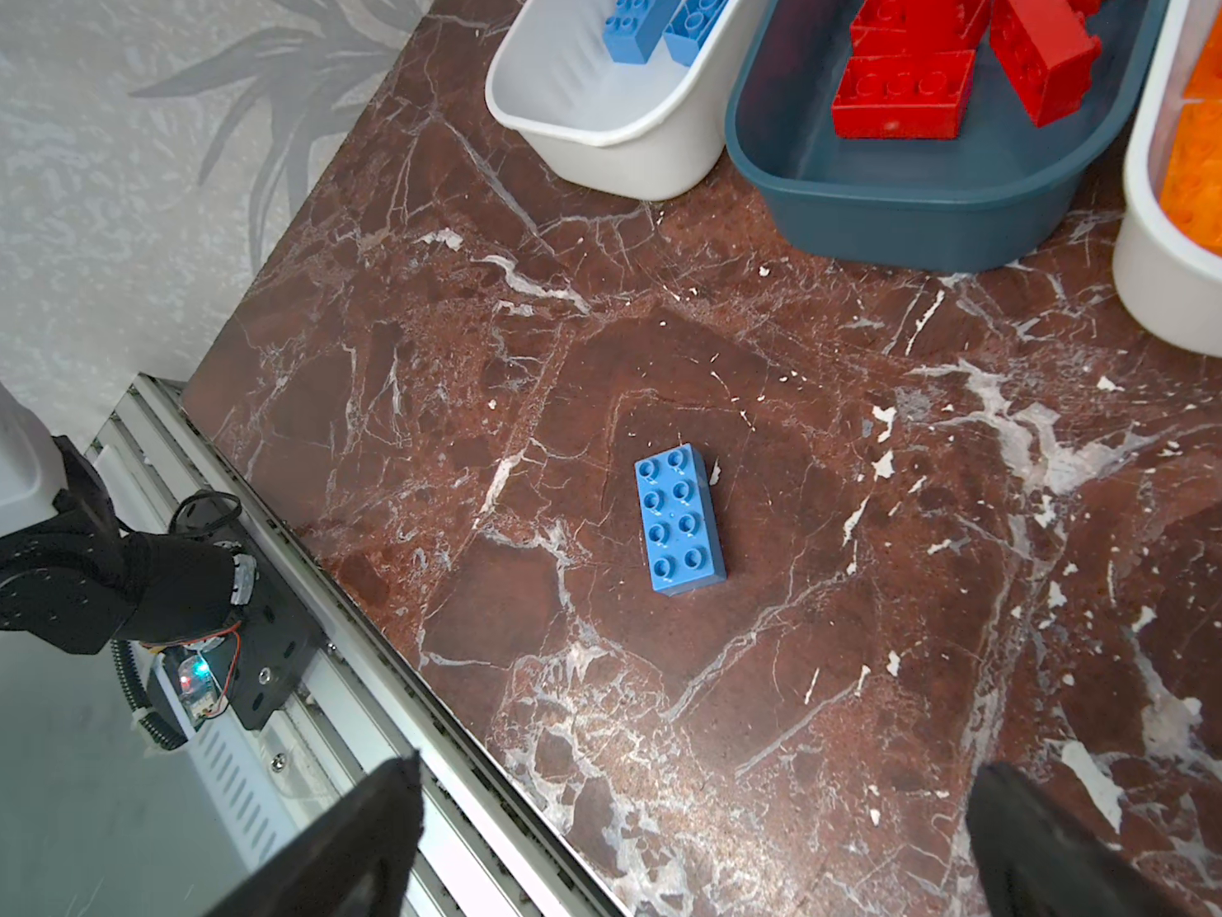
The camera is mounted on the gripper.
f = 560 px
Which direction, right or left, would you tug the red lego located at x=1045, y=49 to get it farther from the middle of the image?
Right.
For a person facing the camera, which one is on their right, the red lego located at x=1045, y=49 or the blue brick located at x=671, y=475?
The blue brick.
